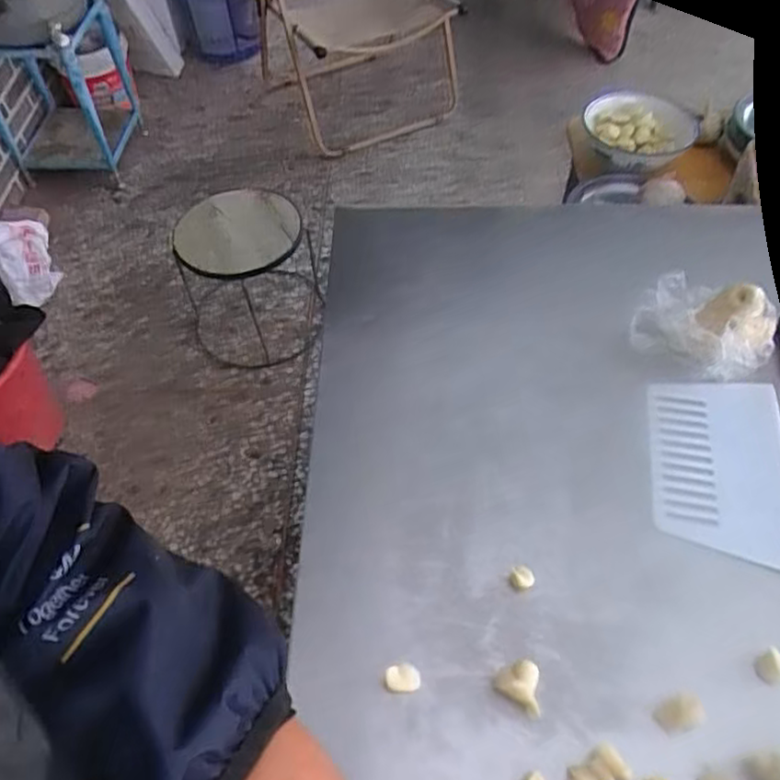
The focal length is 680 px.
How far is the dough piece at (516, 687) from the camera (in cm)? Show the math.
Opposite edges: (528, 659), (528, 714)
Actual span ≈ 3.8 cm
Apparent span = 714 − 659 = 55 px
Depth = focal length × actual span / apparent span = 680 × 3.8 / 55 = 47.0 cm
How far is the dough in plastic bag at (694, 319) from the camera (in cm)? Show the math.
Opposite edges: (629, 325), (775, 325)
Actual span ≈ 14.2 cm
Apparent span = 775 − 629 = 146 px
Depth = focal length × actual span / apparent span = 680 × 14.2 / 146 = 66.1 cm
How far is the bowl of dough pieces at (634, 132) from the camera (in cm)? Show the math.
Opposite edges: (582, 127), (699, 127)
Actual span ≈ 18.6 cm
Apparent span = 699 − 582 = 117 px
Depth = focal length × actual span / apparent span = 680 × 18.6 / 117 = 108.1 cm
